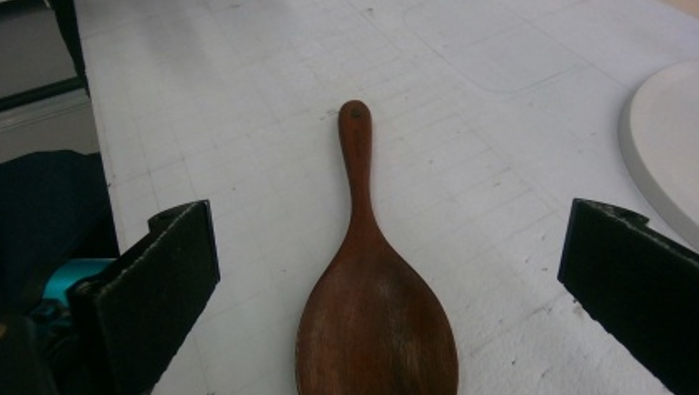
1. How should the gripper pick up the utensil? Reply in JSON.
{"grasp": "close the jaws across the narrow handle", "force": "gentle but firm"}
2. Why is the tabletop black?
It isn't; it's whitish.
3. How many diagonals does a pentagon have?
A pentagon has five diagonals.
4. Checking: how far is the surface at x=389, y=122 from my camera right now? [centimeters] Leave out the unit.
26.7
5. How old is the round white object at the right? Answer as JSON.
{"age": null, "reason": "can't tell from a photo"}
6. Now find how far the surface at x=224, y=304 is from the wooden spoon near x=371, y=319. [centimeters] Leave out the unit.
8.0
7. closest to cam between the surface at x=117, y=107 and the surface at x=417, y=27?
surface at x=117, y=107
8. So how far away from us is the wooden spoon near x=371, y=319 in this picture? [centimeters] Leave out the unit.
17.3
